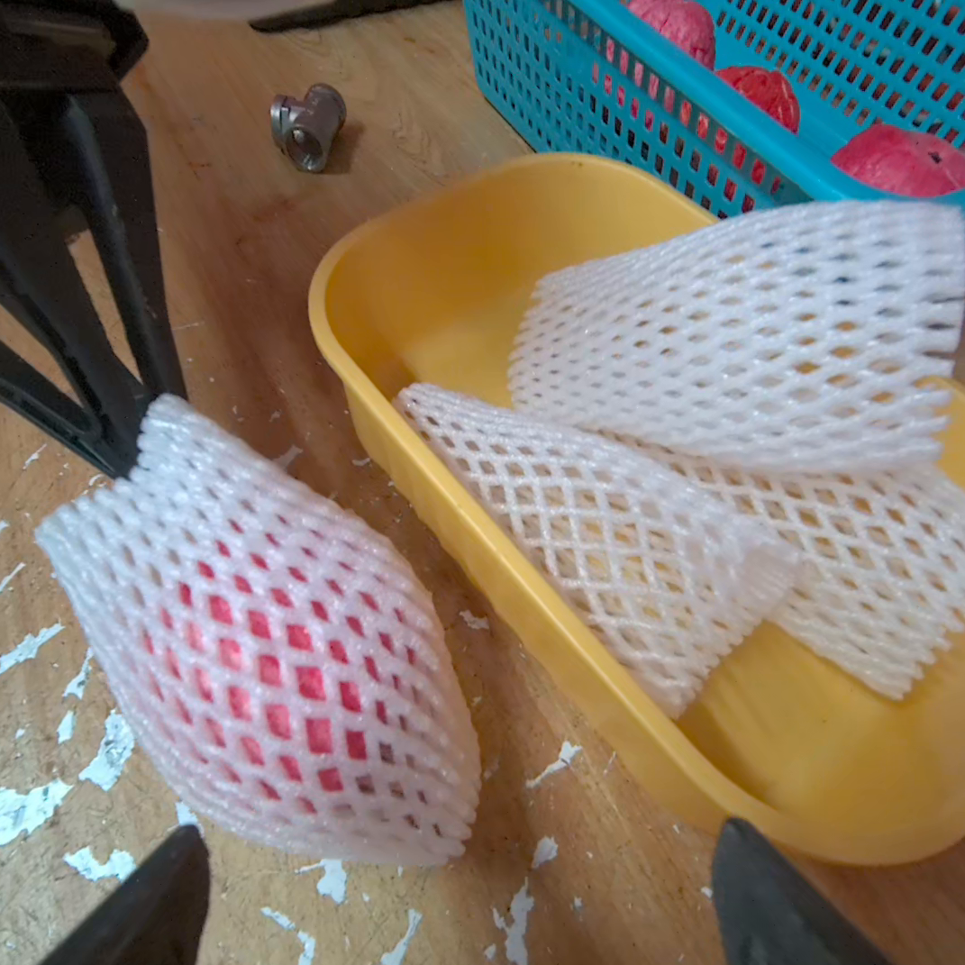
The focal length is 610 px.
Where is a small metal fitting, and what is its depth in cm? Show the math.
Position in the image: (309, 126)
Opposite edges: (289, 159), (319, 84)
Apparent size = √((319 − 289)² + (159 − 84)²) = 81 px
Physical size ≈ 4.6 cm
Distance = focal length × physical size / apparent size = 610 × 4.6 / 81 = 34.6 cm
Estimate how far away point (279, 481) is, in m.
0.148
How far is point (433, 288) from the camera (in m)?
0.269
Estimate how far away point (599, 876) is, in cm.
18.3
